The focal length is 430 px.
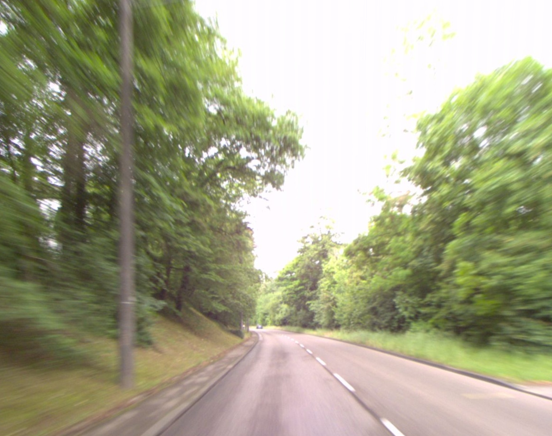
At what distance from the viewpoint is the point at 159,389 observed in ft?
32.2

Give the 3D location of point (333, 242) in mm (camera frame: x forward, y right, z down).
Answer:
(61683, 8248, 3763)

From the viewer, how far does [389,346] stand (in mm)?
20310

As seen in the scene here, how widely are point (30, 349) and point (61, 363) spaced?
638 mm

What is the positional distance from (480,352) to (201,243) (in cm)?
1220

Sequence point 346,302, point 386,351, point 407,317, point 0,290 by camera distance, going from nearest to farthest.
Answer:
1. point 0,290
2. point 386,351
3. point 407,317
4. point 346,302

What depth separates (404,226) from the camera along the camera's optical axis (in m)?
25.4

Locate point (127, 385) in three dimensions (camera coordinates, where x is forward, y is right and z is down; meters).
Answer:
(8.45, -3.08, 3.43)

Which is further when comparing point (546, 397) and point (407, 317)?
point (407, 317)

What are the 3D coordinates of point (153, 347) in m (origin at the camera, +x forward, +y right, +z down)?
(14.47, -4.24, 4.46)

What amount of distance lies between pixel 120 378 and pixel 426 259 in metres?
15.6

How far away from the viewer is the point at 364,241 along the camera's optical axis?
26807mm

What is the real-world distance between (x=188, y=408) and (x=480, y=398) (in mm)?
5981

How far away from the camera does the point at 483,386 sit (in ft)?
31.4

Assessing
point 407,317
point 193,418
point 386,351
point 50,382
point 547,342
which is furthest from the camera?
point 407,317

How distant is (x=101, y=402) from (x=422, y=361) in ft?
36.9

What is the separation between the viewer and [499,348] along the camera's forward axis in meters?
12.9

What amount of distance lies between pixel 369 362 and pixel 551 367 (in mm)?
7853

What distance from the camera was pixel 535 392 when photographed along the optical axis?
8330mm

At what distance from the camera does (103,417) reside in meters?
6.70

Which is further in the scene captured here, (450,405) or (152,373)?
(152,373)

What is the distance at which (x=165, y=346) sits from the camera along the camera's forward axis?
16.0 meters
